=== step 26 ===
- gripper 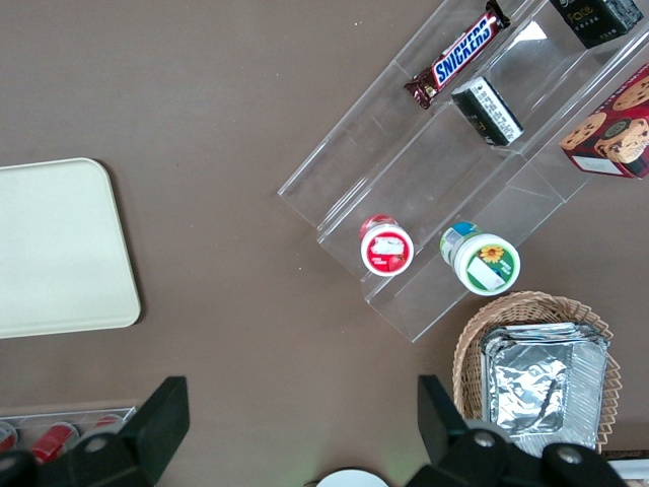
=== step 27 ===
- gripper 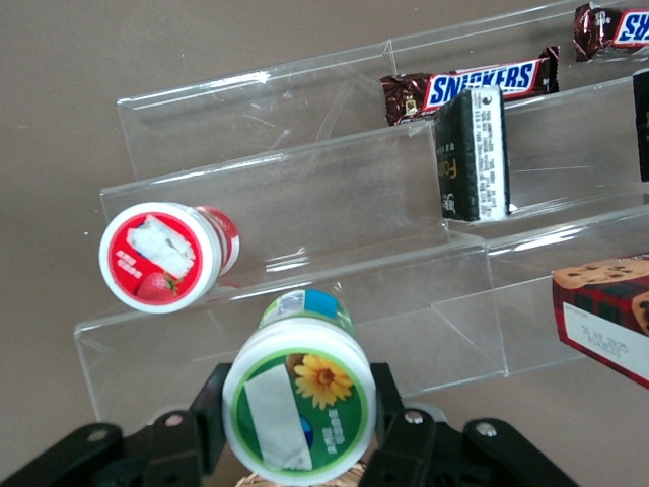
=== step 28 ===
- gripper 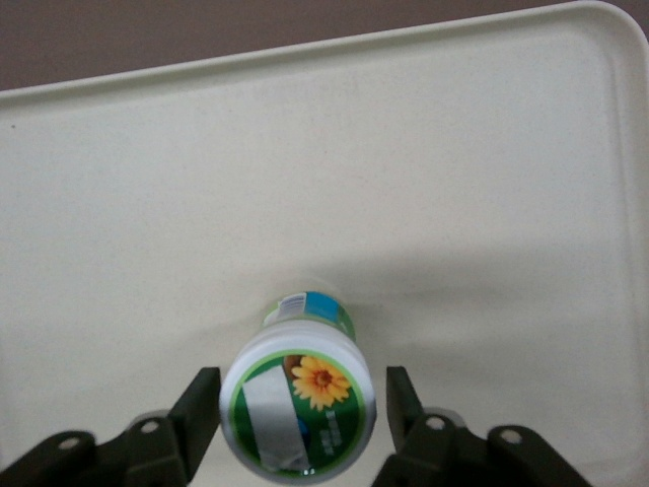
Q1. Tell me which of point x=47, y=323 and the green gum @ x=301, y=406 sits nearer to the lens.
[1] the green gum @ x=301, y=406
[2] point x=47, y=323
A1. 1

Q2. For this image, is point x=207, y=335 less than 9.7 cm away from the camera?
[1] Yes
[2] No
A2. 2

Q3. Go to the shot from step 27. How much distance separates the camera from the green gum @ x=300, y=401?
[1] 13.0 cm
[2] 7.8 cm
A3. 1

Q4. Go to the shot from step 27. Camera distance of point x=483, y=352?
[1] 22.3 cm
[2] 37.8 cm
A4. 1

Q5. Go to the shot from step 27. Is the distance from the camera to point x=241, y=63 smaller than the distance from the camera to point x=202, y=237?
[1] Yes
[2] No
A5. 2

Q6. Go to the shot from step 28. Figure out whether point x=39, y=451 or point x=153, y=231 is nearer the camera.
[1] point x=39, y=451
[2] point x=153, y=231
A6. 1

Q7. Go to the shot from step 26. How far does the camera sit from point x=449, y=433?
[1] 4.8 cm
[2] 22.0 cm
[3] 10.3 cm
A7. 3

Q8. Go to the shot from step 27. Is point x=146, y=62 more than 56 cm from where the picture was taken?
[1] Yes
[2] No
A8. 2

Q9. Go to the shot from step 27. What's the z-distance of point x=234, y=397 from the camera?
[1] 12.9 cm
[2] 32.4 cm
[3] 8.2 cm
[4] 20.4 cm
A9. 1

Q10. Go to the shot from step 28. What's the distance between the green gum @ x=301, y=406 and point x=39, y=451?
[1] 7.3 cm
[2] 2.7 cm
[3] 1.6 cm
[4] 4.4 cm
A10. 1

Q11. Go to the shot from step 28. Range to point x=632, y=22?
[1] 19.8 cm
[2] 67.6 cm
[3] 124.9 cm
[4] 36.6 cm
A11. 1

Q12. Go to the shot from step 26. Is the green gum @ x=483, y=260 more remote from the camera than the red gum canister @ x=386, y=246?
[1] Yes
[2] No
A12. 2

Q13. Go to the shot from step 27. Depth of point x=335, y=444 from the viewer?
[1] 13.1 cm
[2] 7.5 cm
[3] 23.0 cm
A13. 1

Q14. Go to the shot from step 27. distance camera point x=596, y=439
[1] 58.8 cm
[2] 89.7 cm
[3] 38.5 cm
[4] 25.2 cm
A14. 3

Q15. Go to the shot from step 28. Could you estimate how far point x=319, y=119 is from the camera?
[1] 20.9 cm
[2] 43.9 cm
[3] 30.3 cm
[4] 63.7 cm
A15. 1

